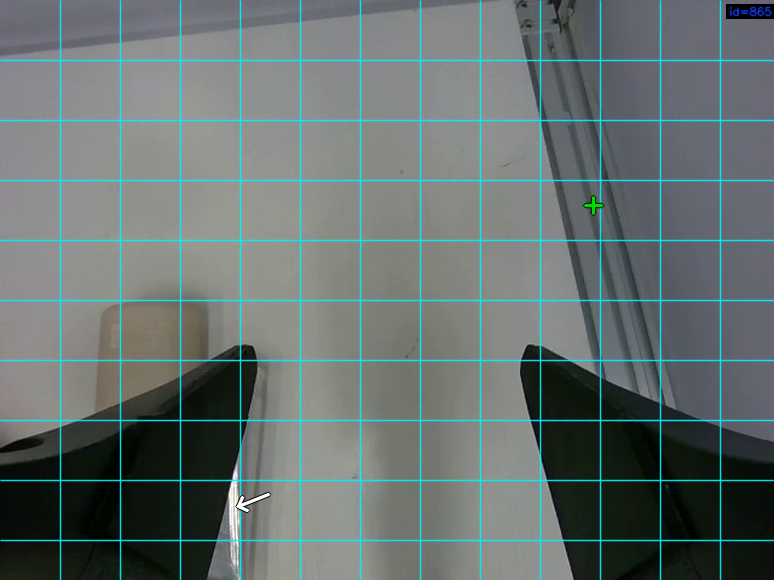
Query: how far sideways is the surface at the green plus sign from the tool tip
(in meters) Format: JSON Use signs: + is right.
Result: {"right_m": 0.219}
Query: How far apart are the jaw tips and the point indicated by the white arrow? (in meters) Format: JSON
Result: {"estimate_m": 0.336}
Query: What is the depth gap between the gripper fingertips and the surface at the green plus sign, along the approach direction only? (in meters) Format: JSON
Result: {"estimate_m": 0.318}
